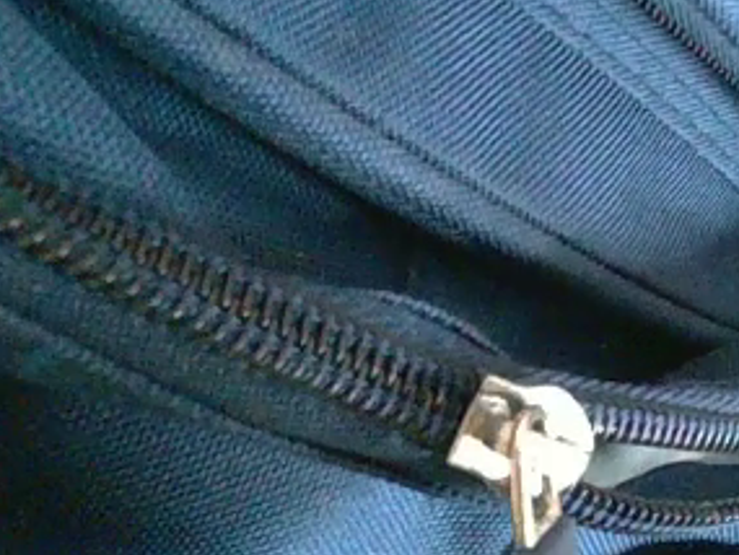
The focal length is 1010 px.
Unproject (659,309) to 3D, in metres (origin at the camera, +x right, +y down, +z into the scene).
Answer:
(0.044, 0.005, 0.148)

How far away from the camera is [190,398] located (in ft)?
0.337

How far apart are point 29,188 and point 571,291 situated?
0.074 meters

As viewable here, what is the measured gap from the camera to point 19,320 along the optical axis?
0.323ft

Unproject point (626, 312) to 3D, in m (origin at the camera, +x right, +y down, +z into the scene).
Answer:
(0.038, 0.005, 0.146)

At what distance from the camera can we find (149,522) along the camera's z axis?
112 mm

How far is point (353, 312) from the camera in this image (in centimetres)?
10.3

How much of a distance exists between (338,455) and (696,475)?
0.160ft

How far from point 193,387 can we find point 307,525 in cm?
2.4

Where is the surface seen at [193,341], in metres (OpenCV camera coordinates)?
(-0.016, 0.006, 0.099)

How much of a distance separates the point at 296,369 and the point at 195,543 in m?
0.027

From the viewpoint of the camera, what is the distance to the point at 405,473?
0.108 metres

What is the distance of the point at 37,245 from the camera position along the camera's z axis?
9.6 centimetres

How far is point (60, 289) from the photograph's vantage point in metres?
0.098

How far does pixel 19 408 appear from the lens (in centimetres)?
10.8

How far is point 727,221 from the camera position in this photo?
155mm
